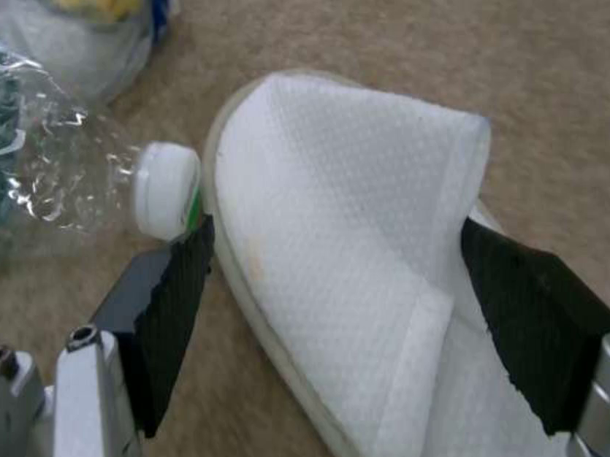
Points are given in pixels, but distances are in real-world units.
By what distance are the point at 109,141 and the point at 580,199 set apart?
24.9 cm

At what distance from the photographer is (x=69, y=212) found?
17.5 centimetres

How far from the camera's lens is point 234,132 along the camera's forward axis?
18.7 centimetres

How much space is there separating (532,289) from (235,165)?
5.29 inches

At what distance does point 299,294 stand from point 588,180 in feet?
0.54

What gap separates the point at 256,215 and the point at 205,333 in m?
0.05

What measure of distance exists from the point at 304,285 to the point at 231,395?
0.146 feet

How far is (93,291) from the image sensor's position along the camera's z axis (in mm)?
160

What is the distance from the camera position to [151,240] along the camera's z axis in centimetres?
17.3

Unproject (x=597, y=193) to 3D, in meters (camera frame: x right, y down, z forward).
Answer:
(0.155, -0.014, 0.187)

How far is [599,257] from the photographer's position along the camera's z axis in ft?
0.55

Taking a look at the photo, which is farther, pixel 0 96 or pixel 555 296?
pixel 0 96

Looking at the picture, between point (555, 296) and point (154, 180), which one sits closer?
point (555, 296)

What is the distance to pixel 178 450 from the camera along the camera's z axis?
13.2cm

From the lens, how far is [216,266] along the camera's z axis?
0.556 feet

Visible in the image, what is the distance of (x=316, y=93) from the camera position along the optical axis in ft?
0.56

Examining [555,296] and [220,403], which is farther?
[220,403]

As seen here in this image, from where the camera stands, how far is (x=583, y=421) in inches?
3.19

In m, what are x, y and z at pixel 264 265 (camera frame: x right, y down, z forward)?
(-0.018, 0.013, 0.161)

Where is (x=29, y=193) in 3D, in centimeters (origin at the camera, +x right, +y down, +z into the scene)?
(-13.4, -1.3, 17.4)
